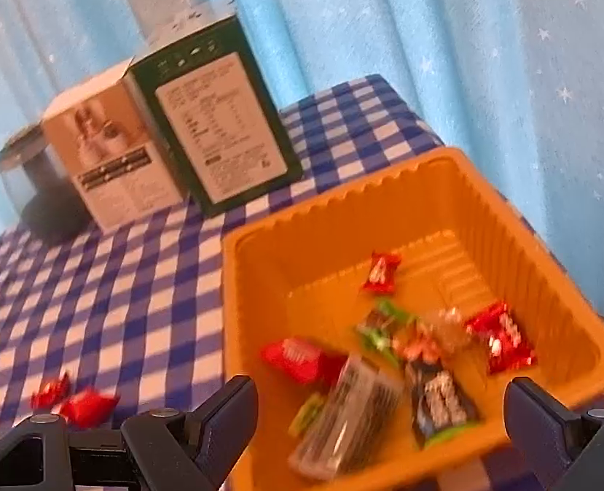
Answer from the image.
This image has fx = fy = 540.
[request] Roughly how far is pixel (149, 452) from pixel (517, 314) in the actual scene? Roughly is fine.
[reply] Around 32cm.
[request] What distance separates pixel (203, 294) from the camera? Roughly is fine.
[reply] Around 53cm.
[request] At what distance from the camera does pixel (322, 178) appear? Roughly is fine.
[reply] Around 61cm.
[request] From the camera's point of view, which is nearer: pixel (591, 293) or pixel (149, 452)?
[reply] Pixel (149, 452).
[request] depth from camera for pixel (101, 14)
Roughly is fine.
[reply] Around 90cm.
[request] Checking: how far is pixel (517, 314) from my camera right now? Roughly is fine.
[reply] Around 35cm.
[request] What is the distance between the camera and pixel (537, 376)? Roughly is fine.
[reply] Around 32cm.
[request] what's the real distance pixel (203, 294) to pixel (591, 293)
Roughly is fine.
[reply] Around 90cm.
